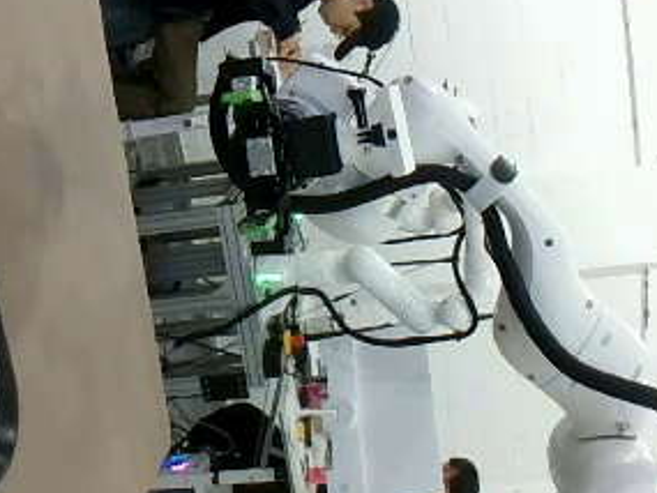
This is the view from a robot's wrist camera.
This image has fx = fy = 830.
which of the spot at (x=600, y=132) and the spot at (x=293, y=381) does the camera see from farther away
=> The spot at (x=600, y=132)
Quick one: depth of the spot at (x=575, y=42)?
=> 13.1 feet
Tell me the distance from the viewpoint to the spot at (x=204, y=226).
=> 9.1 feet
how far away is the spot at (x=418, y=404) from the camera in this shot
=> 8.8 feet
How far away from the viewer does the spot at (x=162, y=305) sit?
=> 8.5 feet
